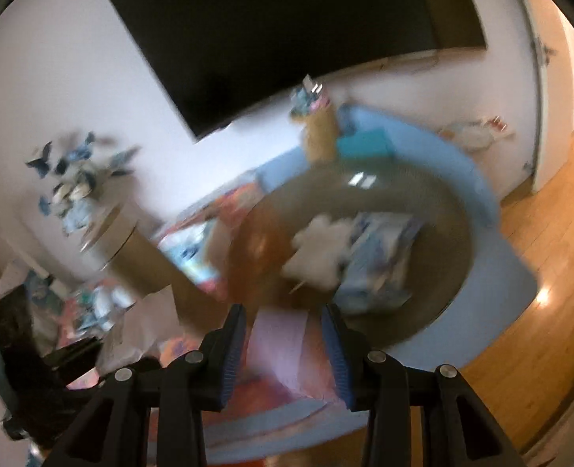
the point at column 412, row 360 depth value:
18.7 centimetres
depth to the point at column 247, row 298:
26.1 centimetres
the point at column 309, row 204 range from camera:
35.0 centimetres
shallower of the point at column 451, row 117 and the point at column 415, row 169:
the point at column 415, row 169
